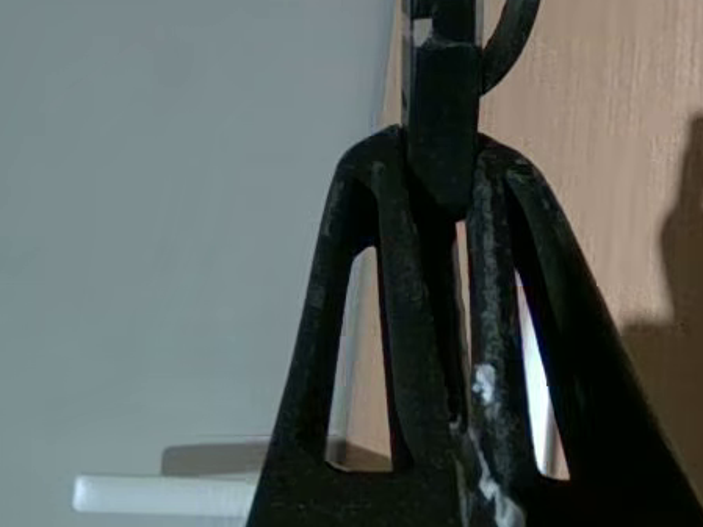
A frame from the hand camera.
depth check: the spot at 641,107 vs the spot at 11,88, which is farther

The spot at 641,107

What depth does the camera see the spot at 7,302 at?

40.6 centimeters

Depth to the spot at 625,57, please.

48.0 centimeters

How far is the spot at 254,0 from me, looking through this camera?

47.7 centimeters

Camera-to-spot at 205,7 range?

46.2 centimeters

